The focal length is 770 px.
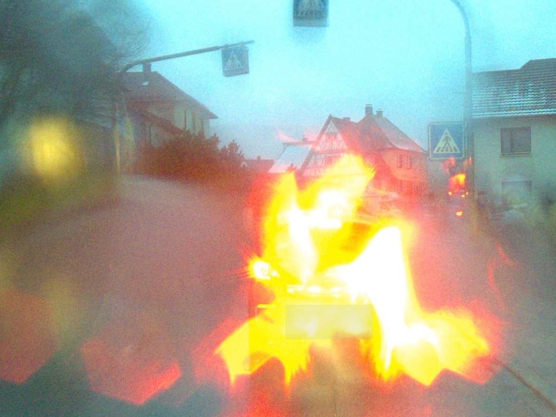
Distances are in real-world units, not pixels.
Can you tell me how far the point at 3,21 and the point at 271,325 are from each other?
12.6 metres

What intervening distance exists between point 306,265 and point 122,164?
19.5 m

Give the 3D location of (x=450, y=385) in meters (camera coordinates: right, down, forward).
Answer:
(1.53, 1.50, 6.77)

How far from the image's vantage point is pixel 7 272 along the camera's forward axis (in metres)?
12.4

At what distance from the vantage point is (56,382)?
6.98 meters

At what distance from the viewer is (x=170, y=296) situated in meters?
25.8

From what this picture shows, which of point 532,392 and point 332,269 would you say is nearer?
point 532,392

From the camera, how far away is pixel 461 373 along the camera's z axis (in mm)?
7100

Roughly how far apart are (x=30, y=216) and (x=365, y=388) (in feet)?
81.5

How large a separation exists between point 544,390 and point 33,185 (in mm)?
26574

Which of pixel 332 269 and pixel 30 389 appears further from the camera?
pixel 332 269

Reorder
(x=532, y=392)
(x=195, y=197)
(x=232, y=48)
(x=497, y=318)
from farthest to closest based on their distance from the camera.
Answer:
1. (x=195, y=197)
2. (x=232, y=48)
3. (x=497, y=318)
4. (x=532, y=392)

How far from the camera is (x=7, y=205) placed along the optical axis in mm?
29291

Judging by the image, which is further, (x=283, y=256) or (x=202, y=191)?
(x=202, y=191)

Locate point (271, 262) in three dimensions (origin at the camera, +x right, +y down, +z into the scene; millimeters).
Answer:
(-60, 494, 7351)

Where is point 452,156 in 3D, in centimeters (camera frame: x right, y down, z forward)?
(387, -110, 1686)

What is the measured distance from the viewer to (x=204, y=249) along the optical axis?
2789 cm

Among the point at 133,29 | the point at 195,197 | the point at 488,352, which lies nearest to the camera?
the point at 488,352

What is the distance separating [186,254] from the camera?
2413cm

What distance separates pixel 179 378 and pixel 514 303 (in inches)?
251

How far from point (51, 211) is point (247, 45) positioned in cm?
1202

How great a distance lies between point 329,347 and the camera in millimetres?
7081

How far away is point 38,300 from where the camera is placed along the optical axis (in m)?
12.7
